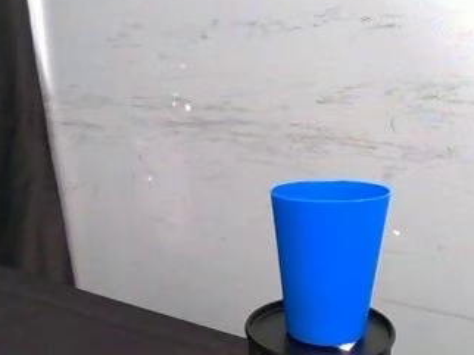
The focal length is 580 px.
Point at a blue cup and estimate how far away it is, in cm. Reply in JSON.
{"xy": [329, 220], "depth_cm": 28.5}
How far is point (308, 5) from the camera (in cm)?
69.3
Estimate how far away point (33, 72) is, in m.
0.982
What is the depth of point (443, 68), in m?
0.616
